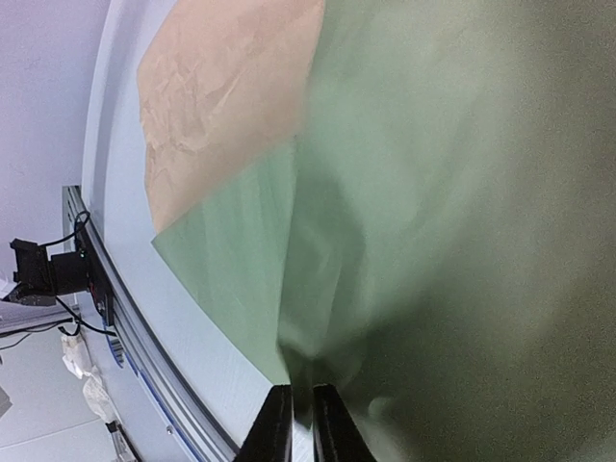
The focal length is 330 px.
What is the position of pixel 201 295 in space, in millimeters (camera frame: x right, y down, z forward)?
(-69, 44, 220)

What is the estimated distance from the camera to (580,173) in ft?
0.25

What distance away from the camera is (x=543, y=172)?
0.09 m

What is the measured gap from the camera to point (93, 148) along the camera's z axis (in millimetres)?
436

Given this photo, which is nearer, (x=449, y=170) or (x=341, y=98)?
(x=449, y=170)

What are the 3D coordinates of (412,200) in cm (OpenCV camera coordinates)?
(4.2, -1.2, 12.1)

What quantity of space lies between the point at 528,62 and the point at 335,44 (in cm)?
8.2

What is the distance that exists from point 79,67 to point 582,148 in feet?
2.08

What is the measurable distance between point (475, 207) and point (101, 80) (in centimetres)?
51.2

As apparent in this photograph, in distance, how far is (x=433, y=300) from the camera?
119mm

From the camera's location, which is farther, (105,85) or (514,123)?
(105,85)

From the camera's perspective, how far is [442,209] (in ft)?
0.37

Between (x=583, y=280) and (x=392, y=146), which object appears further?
(x=392, y=146)

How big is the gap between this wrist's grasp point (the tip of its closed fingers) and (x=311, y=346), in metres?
0.06

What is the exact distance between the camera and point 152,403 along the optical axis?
0.36 meters

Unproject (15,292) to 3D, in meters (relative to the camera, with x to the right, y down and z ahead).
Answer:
(-0.379, 0.081, 0.323)

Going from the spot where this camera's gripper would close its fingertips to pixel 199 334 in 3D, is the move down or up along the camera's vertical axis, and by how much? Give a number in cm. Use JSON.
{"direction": "down", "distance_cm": 3.1}

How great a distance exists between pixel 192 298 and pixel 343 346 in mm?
147

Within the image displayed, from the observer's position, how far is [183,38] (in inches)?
8.54

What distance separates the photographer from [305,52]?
0.14 metres

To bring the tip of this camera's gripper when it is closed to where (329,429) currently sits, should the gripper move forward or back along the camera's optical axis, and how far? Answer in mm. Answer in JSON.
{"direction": "back", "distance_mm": 23}

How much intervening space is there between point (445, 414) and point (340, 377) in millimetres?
53

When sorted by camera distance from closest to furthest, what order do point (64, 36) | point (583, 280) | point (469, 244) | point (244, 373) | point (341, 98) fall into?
point (583, 280) < point (469, 244) < point (341, 98) < point (244, 373) < point (64, 36)

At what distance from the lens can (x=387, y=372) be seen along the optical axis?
133 millimetres

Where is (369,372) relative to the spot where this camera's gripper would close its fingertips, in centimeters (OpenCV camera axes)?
(2.8, 1.2, 4.4)

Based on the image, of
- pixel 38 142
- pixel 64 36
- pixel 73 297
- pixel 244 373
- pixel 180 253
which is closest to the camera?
pixel 244 373

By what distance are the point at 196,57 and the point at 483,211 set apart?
20.7 cm
